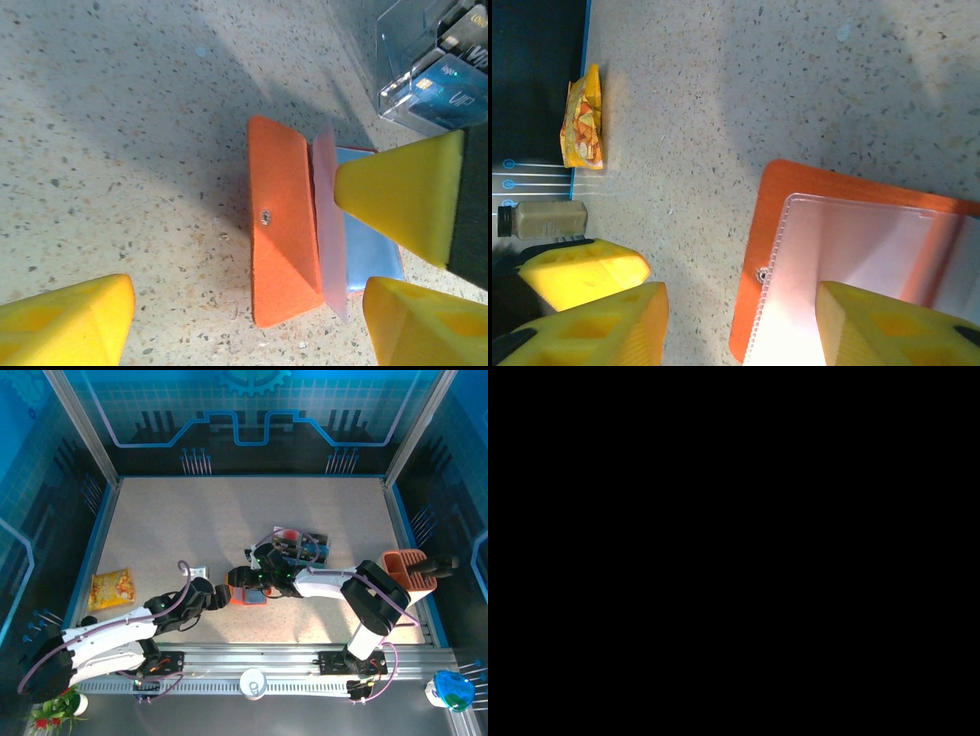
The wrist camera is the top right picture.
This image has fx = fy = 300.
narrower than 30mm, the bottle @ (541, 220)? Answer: no
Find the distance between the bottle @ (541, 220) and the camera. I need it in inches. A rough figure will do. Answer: Somewhere near 16in.
